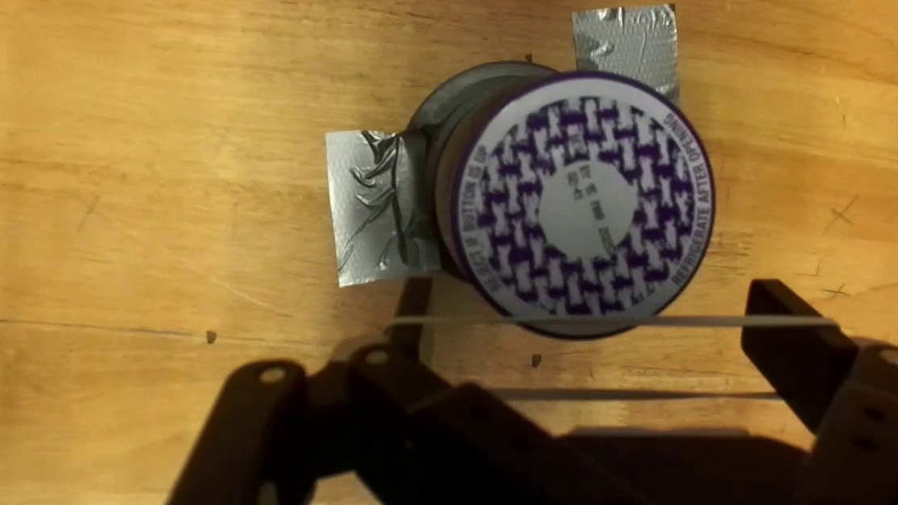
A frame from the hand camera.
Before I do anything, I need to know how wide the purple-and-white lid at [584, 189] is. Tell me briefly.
The real-world width of the purple-and-white lid at [584, 189] is close to 0.063 metres.
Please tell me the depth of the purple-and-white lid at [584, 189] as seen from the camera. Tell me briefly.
The camera sees the purple-and-white lid at [584, 189] at a depth of 0.139 metres.
